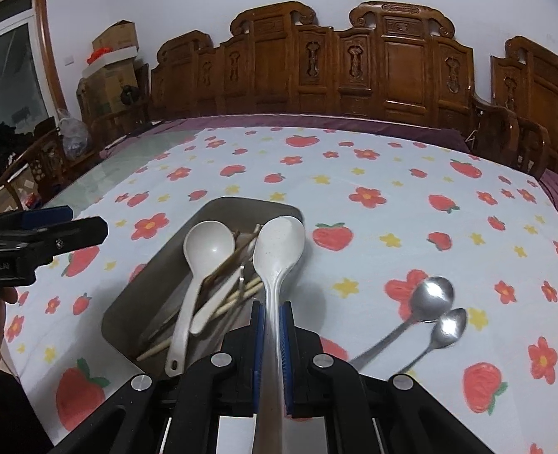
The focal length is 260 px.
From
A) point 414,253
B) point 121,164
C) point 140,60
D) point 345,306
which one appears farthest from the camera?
point 140,60

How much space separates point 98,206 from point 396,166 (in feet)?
2.07

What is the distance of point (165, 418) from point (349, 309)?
198mm

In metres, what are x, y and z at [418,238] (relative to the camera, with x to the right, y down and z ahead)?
(0.175, 0.012, 0.289)

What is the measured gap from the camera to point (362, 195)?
0.38m

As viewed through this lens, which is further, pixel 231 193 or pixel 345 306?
pixel 231 193

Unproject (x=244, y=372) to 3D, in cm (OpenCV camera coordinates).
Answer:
(-1.1, 4.7, 7.3)

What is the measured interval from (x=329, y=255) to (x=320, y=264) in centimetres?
1.7

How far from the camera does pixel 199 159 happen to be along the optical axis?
57.1 centimetres

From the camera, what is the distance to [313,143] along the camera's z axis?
567 mm

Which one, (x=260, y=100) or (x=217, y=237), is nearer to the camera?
(x=217, y=237)

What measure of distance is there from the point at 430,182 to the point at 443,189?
0.03m

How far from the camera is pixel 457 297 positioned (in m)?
0.21

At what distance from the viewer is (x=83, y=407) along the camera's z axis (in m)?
0.15

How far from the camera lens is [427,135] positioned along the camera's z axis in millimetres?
901

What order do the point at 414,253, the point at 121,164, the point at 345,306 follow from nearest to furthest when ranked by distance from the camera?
the point at 345,306, the point at 414,253, the point at 121,164

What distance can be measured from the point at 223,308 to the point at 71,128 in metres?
1.99

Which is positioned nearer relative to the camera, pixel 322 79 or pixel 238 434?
pixel 238 434

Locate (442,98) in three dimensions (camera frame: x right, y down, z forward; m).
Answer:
(0.763, -0.614, 0.908)

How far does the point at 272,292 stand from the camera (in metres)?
0.13

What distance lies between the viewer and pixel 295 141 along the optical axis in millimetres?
590

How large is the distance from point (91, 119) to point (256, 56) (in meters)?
1.32

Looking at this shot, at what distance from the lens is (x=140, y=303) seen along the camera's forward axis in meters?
0.22
